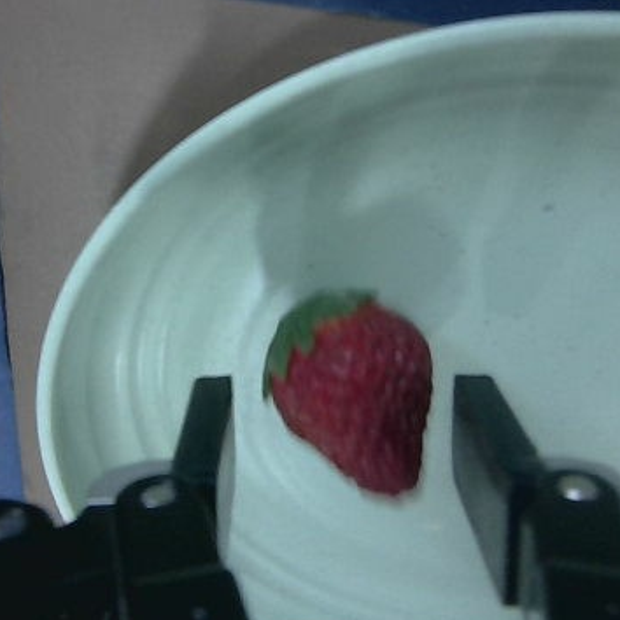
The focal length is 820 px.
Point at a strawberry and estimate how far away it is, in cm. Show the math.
Pixel: (349, 363)
Edge pixels: (282, 320), (422, 435)
Apparent size = √((422 − 282)² + (435 − 320)²) = 181 px
Real size ≈ 3.5 cm
Distance from the camera = focal length × real size / apparent size = 820 × 3.5 / 181 = 15.9 cm
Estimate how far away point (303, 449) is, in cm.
18.9
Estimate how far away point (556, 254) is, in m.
0.155
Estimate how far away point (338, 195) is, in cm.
14.9
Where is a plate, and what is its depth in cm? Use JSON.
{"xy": [591, 197], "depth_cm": 14.7}
